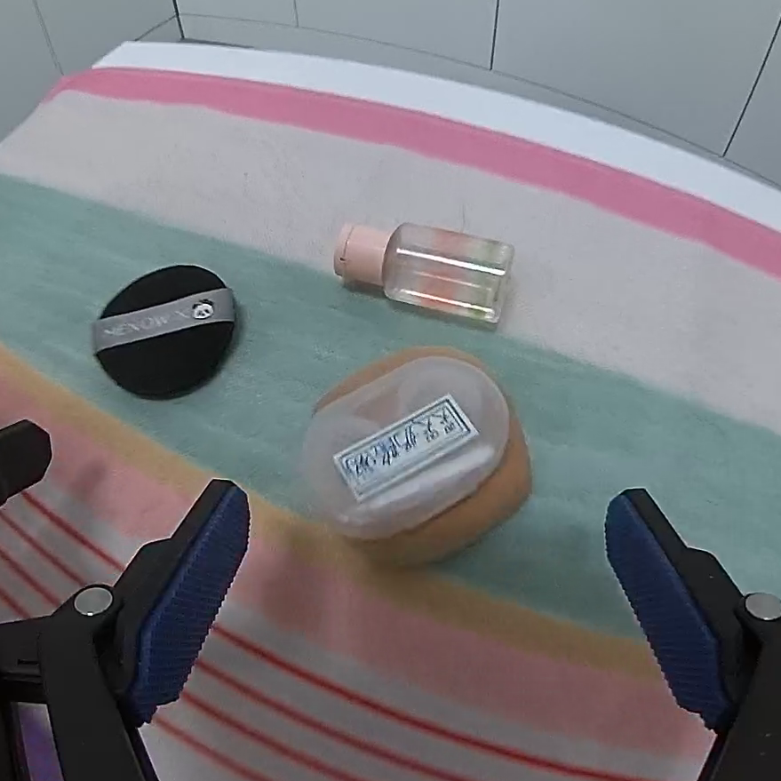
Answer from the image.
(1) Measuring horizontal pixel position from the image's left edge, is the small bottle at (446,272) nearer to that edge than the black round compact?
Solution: No.
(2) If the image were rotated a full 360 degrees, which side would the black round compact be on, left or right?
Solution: Left.
